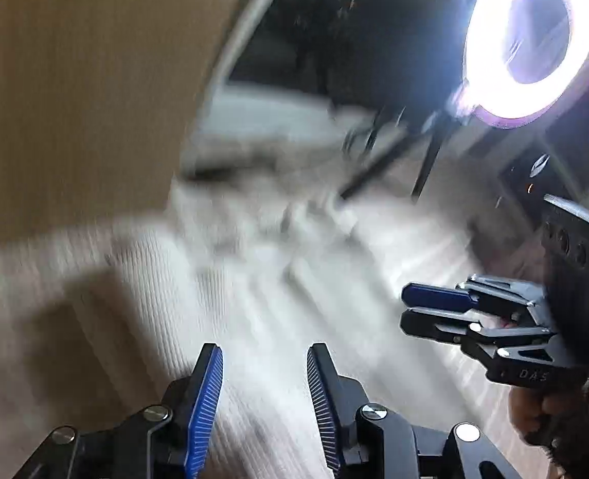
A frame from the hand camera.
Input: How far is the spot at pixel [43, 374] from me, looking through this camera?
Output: 4.4in.
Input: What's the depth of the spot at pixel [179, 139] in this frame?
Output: 7.5in.
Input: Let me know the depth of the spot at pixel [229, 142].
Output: 11.5in.
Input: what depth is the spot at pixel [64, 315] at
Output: 5.3in.
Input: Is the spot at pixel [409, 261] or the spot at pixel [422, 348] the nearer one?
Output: The spot at pixel [422, 348].
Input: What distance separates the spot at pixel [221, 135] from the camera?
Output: 11.6in.
